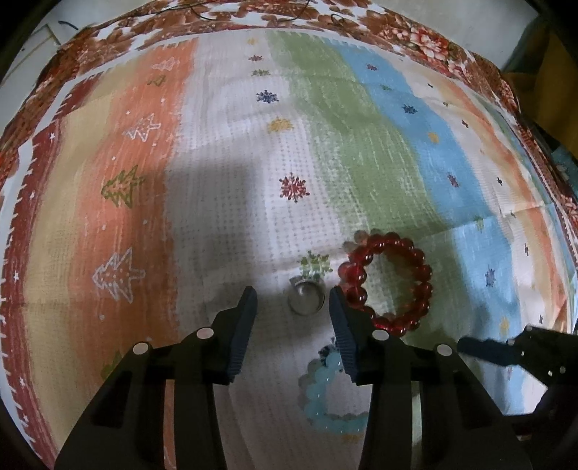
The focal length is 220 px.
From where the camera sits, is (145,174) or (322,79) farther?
(322,79)

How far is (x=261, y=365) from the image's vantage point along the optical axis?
109mm

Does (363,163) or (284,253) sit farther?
(363,163)

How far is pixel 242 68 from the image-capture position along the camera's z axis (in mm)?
208

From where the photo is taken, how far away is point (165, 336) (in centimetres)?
10.5

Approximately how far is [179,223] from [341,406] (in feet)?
0.507

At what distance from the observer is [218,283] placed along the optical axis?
0.403 ft

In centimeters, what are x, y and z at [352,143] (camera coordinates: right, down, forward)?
(5.4, -8.6, 18.3)

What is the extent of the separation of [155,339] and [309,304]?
9.6 cm

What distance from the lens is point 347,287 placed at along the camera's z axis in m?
0.133

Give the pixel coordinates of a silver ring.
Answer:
(305, 298)

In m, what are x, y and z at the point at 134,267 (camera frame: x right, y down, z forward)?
(-0.101, 0.018, 0.115)

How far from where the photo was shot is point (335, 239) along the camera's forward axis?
146mm

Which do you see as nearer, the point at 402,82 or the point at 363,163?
the point at 363,163

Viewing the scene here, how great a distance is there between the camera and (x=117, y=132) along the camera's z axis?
0.147 metres

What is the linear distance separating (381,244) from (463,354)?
126 millimetres

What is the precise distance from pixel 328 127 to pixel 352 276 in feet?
0.449

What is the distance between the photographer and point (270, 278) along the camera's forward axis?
0.423ft
